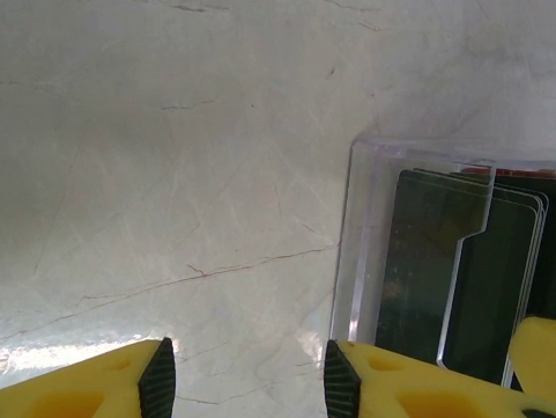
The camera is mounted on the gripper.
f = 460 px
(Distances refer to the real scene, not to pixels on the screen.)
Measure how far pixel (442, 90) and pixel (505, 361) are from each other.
About 11.0 cm, straight-line.
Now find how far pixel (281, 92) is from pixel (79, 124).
Best guess: 6.5 cm.
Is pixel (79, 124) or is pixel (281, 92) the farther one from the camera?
Looks like pixel (281, 92).
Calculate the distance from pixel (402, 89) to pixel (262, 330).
Just about 10.9 cm.
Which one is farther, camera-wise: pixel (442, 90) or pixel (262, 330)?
Pixel (442, 90) is deeper.
